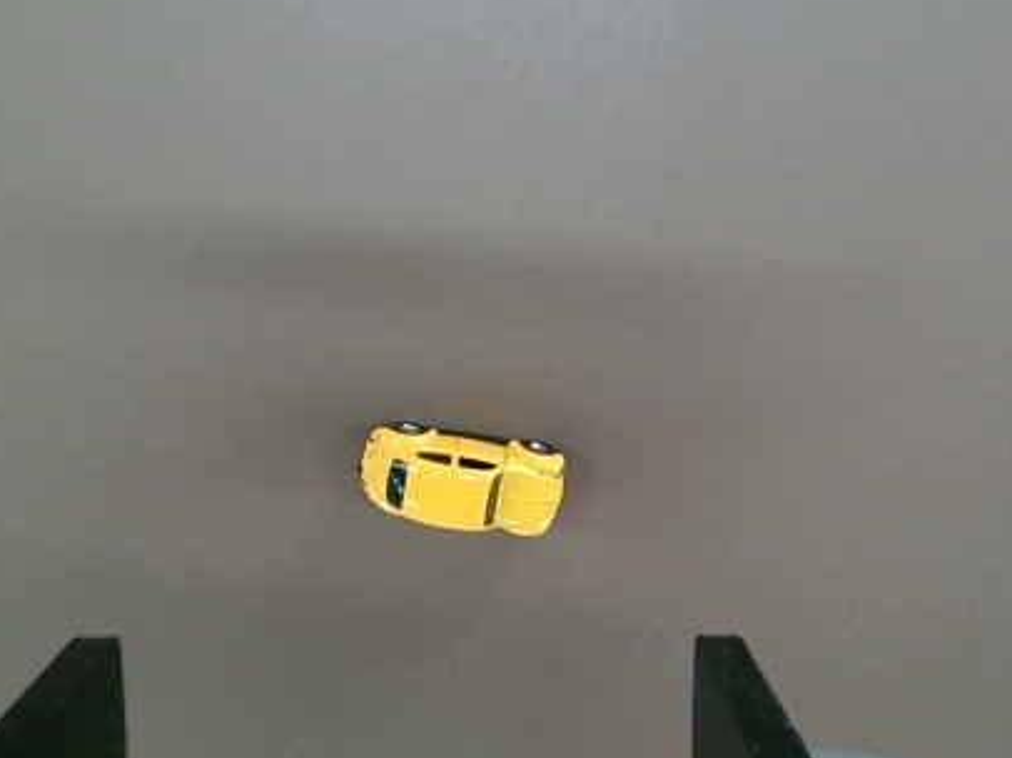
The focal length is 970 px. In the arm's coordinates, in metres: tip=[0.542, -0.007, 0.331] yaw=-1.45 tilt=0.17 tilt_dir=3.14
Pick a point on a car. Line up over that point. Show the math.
Car: at (459, 479)
Spot straight below the gripper: (465, 240)
Error right in the picture ≈ -0.004 m
Error up in the picture ≈ -0.113 m
Picture right, in the arm's axes = (cos(yaw), sin(yaw)) = (cos(-1.45), sin(-1.45)) = (0.121, -0.993)
Picture up, in the arm's axes = (-sin(yaw), cos(yaw)) = (0.993, 0.121)
Move = error right × picture right + error up × picture up = -0.004 × (0.121, -0.993) + (-0.113) × (0.993, 0.121) = (-0.113, -0.010) m
Goal = tip + move = (0.542, -0.007) + (-0.113, -0.010) = (0.429, -0.017) m
Distance to move = √((-0.113)² + (-0.010)²) = 0.113 m
Lined up before moving (within 0.02 m)? 0.113 ≥ 0.02, so no
